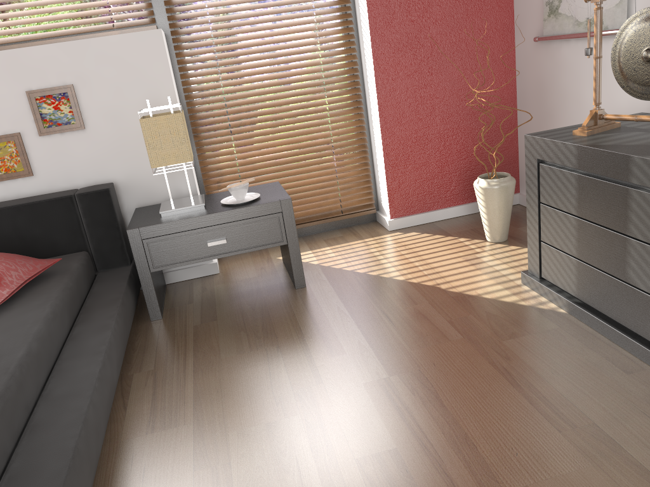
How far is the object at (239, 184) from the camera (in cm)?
249.3
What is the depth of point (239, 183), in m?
2.51
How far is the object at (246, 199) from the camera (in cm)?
253.2
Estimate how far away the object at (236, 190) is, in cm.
252.2
